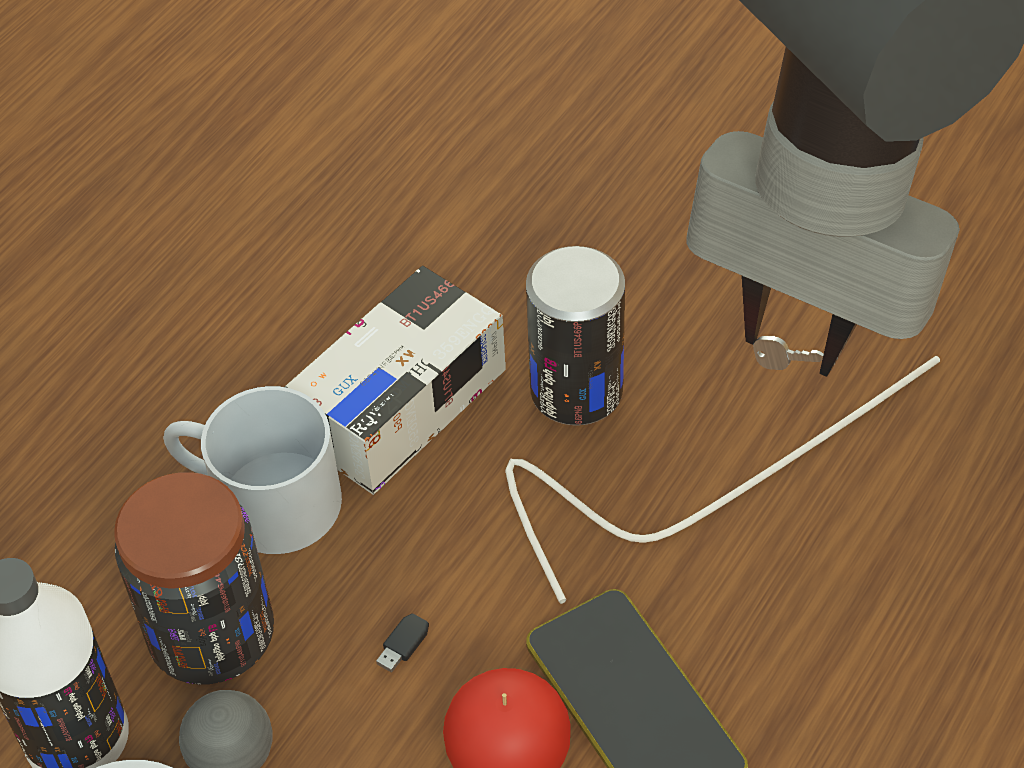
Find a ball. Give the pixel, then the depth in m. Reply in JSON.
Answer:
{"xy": [225, 732], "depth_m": 1.134}

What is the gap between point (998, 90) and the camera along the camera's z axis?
1.529 metres

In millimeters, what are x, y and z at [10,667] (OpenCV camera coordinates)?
(-284, 161, 1074)

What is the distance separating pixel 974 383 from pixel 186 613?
0.580 metres

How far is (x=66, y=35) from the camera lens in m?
1.608

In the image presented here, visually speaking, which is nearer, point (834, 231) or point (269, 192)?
point (834, 231)

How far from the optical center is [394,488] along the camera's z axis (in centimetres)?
130.7

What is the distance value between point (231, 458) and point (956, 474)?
19.56 inches

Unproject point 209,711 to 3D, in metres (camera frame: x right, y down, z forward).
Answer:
(-0.182, 0.197, 1.141)

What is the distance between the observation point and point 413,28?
159.9 cm

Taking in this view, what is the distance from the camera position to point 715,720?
3.869ft

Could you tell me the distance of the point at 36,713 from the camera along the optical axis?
3.629ft

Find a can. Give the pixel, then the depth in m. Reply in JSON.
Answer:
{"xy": [576, 334], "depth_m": 1.251}

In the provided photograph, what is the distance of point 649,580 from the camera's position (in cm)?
125.4

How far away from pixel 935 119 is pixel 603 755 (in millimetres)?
501

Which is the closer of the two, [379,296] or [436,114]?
[379,296]

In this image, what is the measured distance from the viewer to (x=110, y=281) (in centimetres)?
143.4

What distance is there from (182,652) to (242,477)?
0.168 m
